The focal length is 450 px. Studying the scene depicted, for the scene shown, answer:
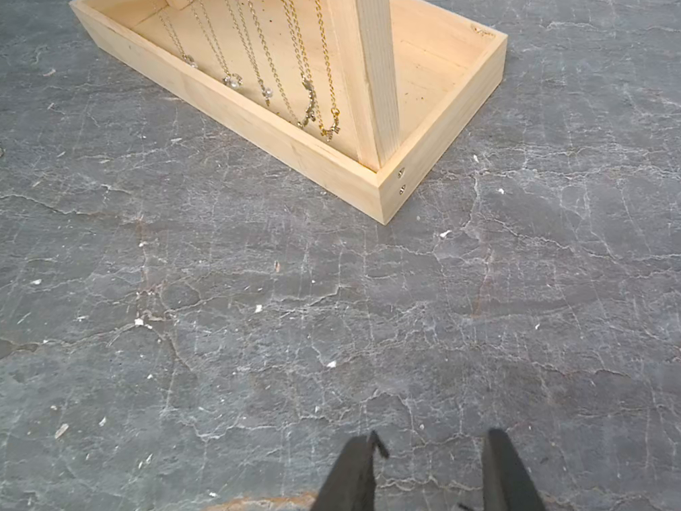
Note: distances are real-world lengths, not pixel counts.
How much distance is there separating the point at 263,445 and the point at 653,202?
26.0 centimetres

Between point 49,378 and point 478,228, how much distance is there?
24.3 cm

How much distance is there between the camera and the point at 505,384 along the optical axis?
0.225 meters

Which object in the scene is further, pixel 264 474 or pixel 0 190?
pixel 0 190

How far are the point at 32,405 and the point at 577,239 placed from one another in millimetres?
304

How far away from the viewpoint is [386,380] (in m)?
0.237

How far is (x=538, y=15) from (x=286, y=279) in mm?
305

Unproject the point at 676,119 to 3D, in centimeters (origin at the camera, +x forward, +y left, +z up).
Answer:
(28.3, -24.4, 9.2)

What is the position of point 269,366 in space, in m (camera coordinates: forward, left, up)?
(0.253, 0.034, -0.053)

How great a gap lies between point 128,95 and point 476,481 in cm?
35.3

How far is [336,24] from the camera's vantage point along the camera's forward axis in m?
0.200

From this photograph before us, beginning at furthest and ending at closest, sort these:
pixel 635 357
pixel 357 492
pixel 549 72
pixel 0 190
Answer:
pixel 0 190
pixel 549 72
pixel 635 357
pixel 357 492

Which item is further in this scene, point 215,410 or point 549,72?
point 549,72

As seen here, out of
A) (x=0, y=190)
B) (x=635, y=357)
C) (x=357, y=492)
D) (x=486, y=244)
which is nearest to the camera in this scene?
(x=357, y=492)

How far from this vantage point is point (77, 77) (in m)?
0.400

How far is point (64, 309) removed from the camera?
0.962 ft

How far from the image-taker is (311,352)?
9.95 inches

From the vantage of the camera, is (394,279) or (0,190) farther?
(0,190)

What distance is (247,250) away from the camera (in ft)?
0.957

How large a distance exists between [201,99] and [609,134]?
0.294 metres

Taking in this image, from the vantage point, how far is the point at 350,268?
0.273m

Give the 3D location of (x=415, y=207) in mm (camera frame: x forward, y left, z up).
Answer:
(285, -49, 29)

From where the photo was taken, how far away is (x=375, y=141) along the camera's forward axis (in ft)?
0.811
